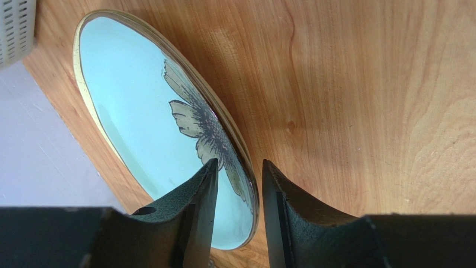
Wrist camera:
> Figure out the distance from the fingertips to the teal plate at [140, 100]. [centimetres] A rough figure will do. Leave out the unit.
10
